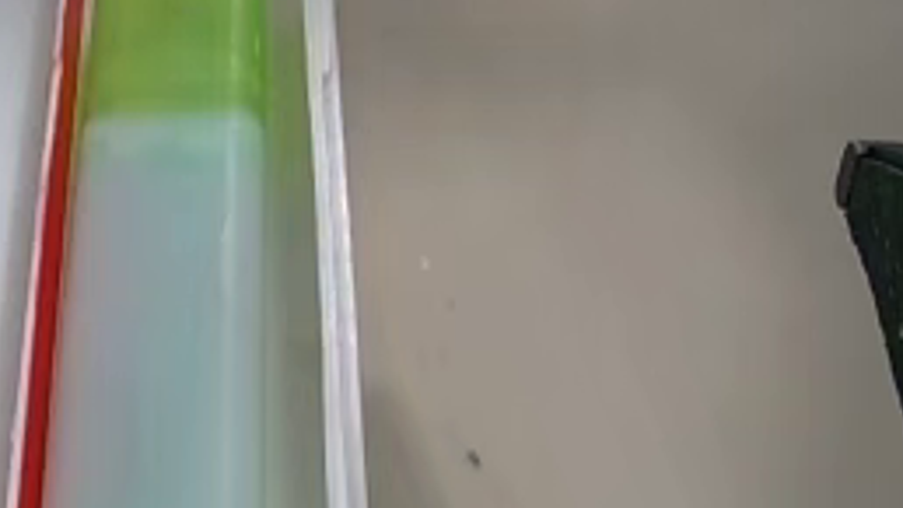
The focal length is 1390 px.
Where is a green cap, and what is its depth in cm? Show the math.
Location: (173, 43)
Endpoints: (92, 29), (264, 29)
Span in the image = 264 - 92 = 172 px
Actual span ≈ 2.5 cm
Distance = focal length · actual span / span in the image = 1390 · 2.5 / 172 = 20.2 cm
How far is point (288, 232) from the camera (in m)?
0.189
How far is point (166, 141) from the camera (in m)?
0.187
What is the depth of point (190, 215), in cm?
18.1
